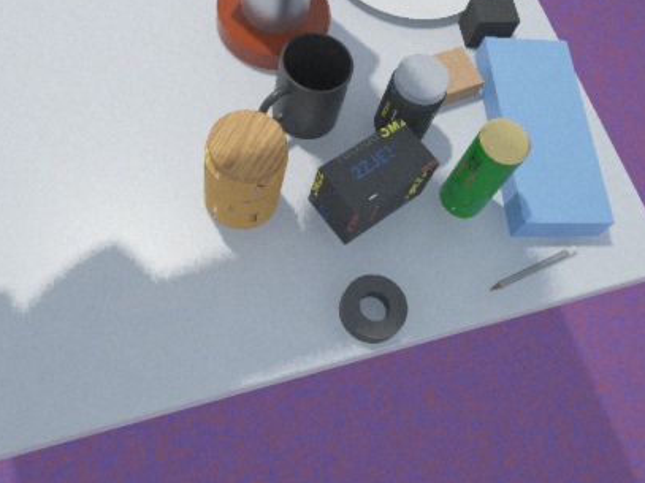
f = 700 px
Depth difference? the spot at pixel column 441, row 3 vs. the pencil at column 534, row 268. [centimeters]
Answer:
12.6 cm behind.
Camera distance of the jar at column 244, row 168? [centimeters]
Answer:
64.0 cm, roughly.
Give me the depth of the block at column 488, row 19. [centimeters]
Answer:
Maybe 85.4 cm.
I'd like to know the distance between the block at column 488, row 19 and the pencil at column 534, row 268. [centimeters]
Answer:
~31.5 cm
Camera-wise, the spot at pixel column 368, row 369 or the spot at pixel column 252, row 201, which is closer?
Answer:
That would be the spot at pixel column 252, row 201.
